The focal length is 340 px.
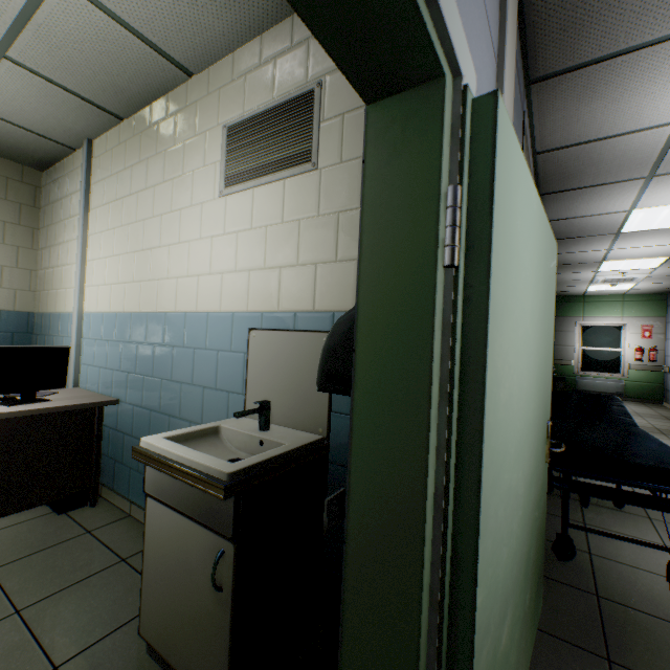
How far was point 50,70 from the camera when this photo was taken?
7.91 ft

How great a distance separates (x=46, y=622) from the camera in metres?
1.65

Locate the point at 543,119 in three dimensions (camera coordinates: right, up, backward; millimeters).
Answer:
(1668, 1718, -2676)

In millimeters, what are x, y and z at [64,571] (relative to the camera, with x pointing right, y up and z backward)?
(-1614, -1408, -1998)

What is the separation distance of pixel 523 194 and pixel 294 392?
1.32 m

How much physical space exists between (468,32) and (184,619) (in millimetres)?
2227

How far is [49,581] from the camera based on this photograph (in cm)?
191

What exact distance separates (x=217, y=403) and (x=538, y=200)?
6.57ft

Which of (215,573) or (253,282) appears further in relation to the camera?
(253,282)

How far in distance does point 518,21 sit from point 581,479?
4295 millimetres

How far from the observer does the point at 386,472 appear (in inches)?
31.3

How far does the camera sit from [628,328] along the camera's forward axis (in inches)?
407

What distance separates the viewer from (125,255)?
287cm

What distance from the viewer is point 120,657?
149 centimetres

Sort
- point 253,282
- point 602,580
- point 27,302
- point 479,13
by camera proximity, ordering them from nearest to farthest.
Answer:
point 479,13 < point 253,282 < point 602,580 < point 27,302

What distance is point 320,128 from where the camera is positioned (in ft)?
5.80

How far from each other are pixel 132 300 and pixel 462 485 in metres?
2.87

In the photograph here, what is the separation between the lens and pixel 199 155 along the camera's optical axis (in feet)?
7.68

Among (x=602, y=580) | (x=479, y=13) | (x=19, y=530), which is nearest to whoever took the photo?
(x=479, y=13)

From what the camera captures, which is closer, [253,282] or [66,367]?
[253,282]

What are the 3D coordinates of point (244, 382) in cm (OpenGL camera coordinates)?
(-54, -29, -201)

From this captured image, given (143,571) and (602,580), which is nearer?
(143,571)

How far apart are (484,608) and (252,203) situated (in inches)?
82.1
